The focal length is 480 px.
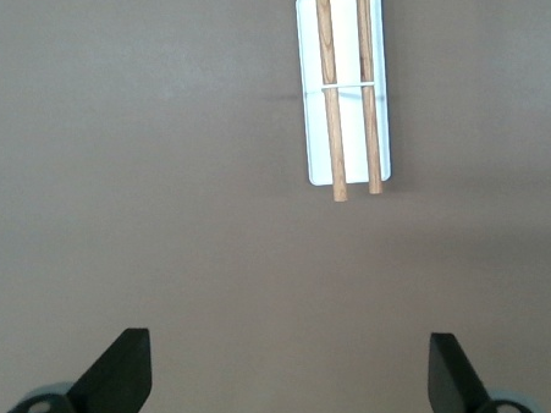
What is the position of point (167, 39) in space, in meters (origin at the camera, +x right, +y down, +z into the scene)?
(-0.138, -0.216, 0.615)

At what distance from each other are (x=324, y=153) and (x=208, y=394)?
0.388 m

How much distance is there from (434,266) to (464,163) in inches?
5.71

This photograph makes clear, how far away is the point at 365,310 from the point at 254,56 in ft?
1.219

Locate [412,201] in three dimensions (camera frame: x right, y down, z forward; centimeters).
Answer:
(18.1, -0.7, 61.3)

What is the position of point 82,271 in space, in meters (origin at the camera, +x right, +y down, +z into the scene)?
(-0.269, 0.091, 0.695)

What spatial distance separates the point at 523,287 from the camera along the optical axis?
2.017ft

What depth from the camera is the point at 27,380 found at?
0.740 metres

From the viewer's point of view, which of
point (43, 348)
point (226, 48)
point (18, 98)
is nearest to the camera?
point (226, 48)

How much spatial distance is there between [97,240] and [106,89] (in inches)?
8.13

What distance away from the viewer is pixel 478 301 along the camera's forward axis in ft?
2.055

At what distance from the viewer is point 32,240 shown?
0.696 metres

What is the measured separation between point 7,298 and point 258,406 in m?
0.390

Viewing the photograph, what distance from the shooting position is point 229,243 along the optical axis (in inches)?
25.93

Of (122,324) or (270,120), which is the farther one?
(122,324)

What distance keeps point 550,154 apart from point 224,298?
0.477 m

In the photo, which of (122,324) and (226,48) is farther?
(122,324)

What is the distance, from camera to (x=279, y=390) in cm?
69.1

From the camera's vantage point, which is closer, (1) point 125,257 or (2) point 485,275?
(2) point 485,275

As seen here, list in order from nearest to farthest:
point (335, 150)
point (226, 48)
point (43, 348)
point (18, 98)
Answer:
point (335, 150), point (226, 48), point (18, 98), point (43, 348)

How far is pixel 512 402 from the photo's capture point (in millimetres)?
108

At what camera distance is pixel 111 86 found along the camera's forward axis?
0.637 m

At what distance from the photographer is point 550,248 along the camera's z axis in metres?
0.599
